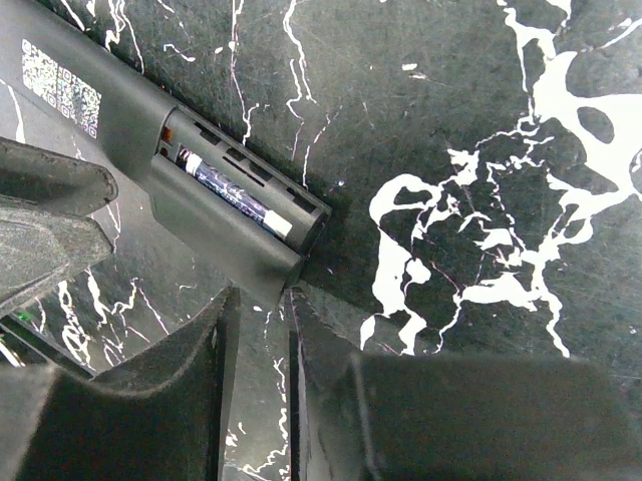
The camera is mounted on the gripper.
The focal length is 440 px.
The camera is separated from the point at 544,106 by 10.2cm.
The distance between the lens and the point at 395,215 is 13.2cm.
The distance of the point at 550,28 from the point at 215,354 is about 10.0cm.
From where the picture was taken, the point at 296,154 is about 13.7cm away.
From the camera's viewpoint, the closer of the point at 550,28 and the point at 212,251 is the point at 550,28.
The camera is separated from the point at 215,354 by 9.7cm.
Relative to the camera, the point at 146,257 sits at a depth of 20.1cm.
